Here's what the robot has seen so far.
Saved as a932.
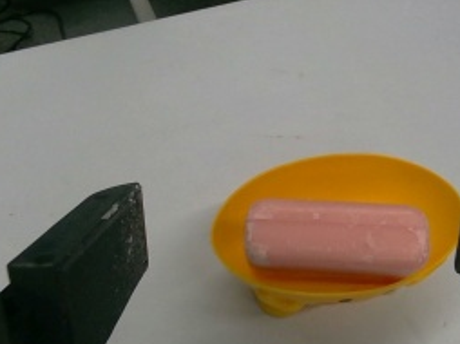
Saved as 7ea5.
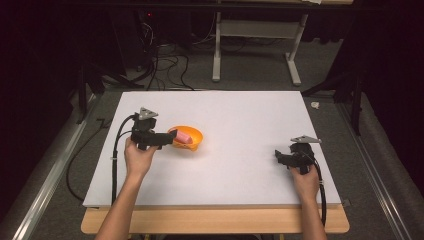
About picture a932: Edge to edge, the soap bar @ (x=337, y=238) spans 2.9 centimetres.
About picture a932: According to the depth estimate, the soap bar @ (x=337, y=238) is 15.9 centimetres from the camera.
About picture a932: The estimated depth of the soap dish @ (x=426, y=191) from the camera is 20.5 centimetres.
